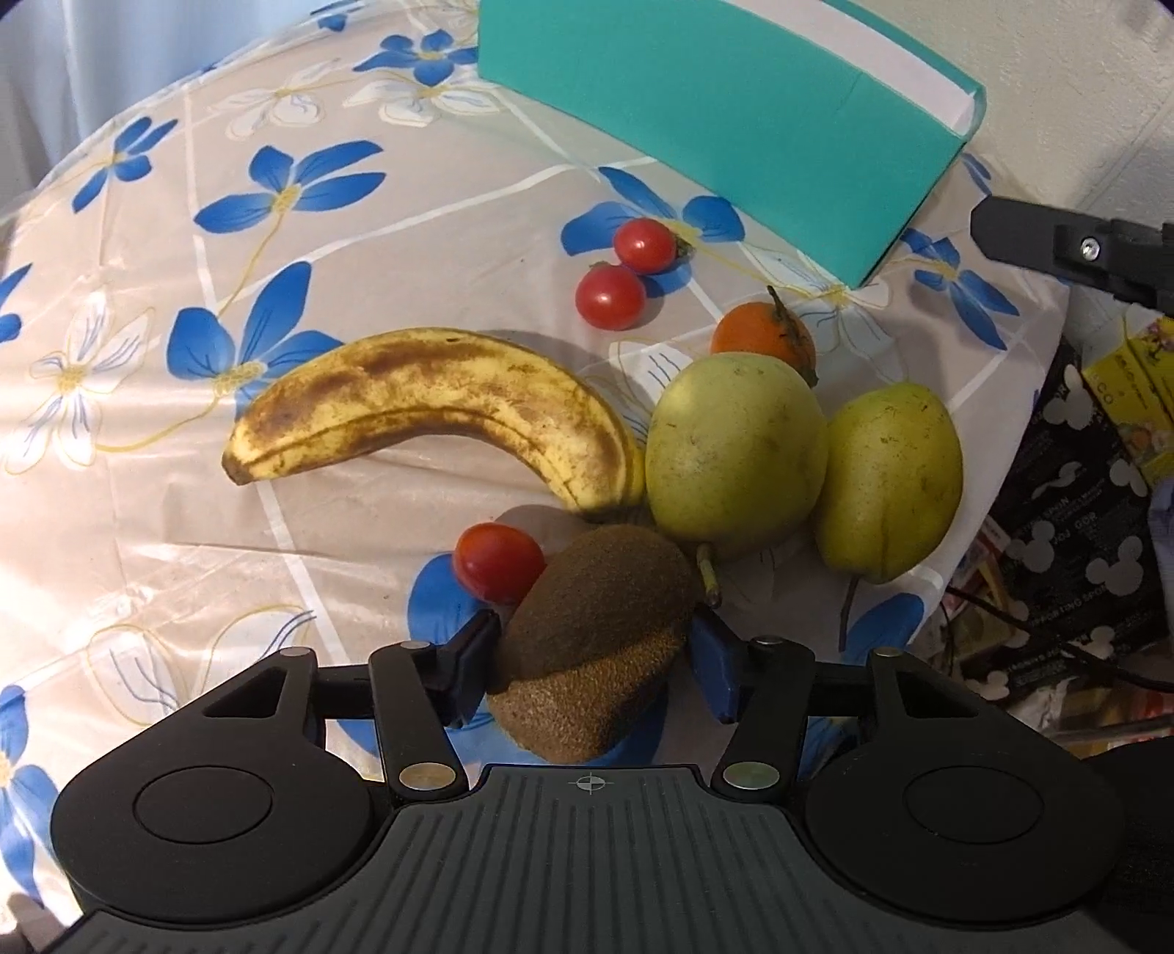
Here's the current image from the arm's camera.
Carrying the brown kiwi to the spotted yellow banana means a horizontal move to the left in the frame.
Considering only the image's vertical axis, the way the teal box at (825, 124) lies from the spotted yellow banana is up.
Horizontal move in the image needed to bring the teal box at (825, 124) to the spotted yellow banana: left.
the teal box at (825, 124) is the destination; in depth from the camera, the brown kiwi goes farther
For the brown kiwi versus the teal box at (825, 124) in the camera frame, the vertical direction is down.
